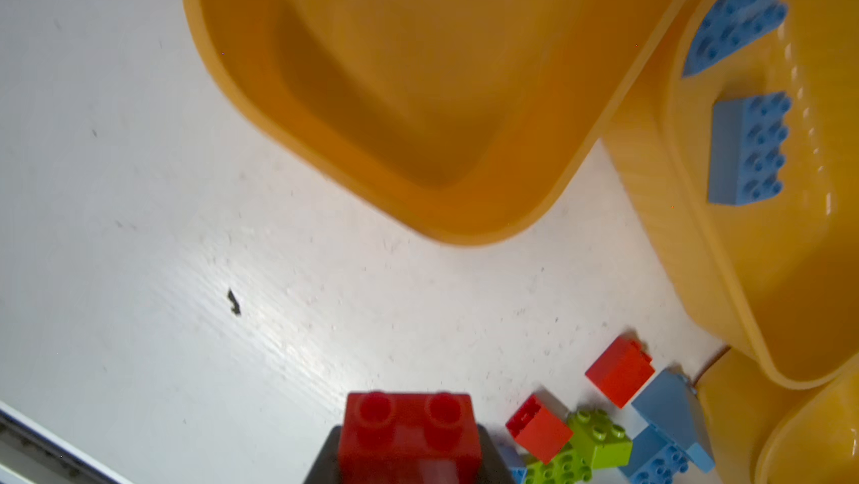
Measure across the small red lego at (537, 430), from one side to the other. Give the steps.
True size ~ 3.2 cm
Edge pixels: (522, 447), (553, 414)
Size in the image = sqrt((553 - 522)**2 + (447 - 414)**2) = 45 px
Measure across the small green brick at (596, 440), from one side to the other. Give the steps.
True size ~ 3.5 cm
Edge pixels: (578, 453), (620, 426)
Size in the image = sqrt((620 - 578)**2 + (453 - 426)**2) = 50 px
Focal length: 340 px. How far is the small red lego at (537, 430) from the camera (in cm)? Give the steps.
Distance = focal length * true size / size in the image = 340 * 3.2 / 45 = 24.2 cm
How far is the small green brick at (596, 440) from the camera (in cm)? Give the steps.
Distance = focal length * true size / size in the image = 340 * 3.5 / 50 = 23.8 cm
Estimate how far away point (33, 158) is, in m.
0.166
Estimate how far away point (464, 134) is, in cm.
19.9
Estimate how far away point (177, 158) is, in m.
0.178
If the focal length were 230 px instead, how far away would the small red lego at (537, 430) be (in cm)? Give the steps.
Distance = focal length * true size / size in the image = 230 * 3.2 / 45 = 16.4 cm
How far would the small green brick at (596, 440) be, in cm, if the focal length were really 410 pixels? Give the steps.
Distance = focal length * true size / size in the image = 410 * 3.5 / 50 = 28.7 cm
